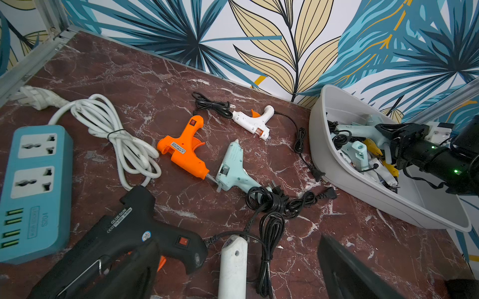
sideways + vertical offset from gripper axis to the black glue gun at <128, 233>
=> left 13.8 cm and down 9.4 cm
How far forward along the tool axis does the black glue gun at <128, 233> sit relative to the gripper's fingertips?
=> 8.0 cm
